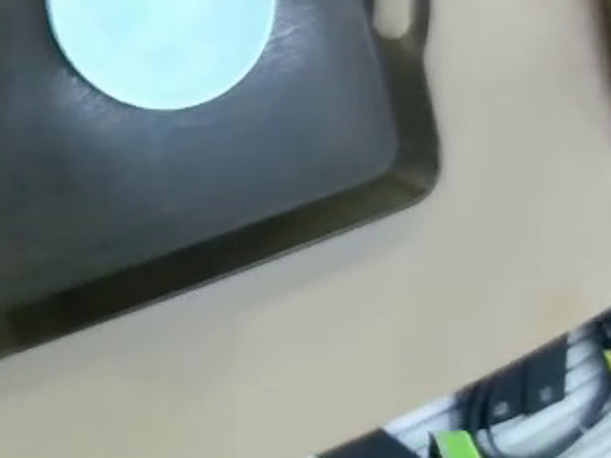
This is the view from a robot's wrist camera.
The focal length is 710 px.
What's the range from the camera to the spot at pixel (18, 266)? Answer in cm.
38.0 cm
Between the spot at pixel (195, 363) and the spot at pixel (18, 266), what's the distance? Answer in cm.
12.8 cm
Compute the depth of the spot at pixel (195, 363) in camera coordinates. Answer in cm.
43.8 cm
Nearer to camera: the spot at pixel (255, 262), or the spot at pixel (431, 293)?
the spot at pixel (255, 262)
